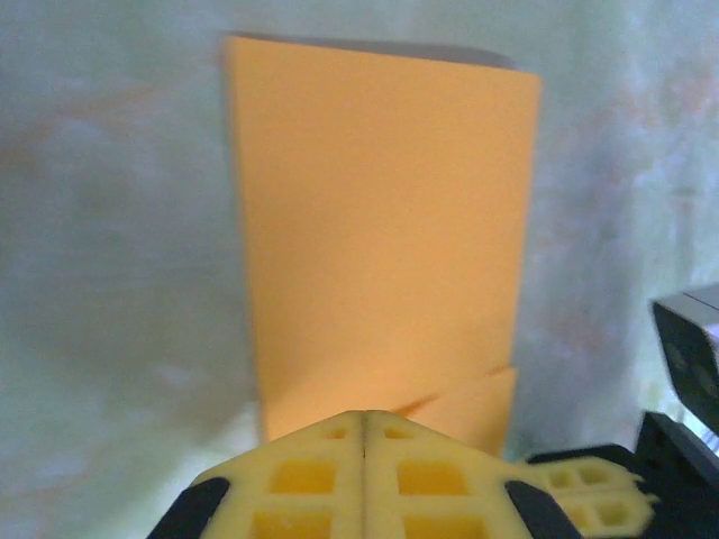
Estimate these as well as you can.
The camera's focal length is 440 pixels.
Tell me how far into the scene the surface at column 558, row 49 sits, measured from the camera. Approximately 6.1 inches
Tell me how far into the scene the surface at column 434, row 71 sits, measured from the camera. Approximately 4.7 inches
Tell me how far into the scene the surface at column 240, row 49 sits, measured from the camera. Approximately 3.3 inches
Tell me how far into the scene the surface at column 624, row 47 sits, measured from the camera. Approximately 7.4 inches
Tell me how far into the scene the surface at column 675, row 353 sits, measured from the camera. Approximately 6.3 inches
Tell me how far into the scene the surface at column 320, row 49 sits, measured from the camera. Approximately 3.8 inches
